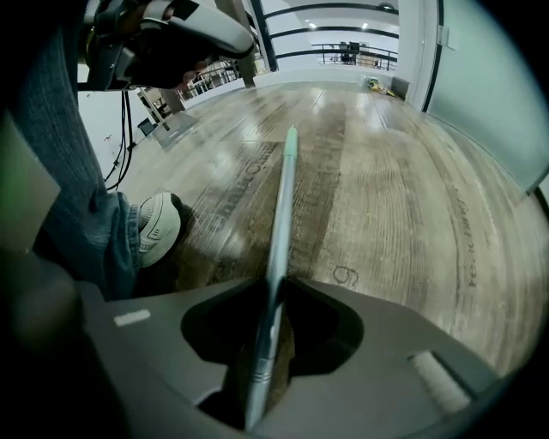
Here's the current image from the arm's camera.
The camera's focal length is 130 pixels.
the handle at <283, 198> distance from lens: 145 millimeters
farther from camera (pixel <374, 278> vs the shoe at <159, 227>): the shoe at <159, 227>
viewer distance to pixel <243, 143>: 258 millimeters
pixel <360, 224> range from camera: 123 millimeters
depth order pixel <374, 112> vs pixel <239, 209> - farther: pixel <374, 112>
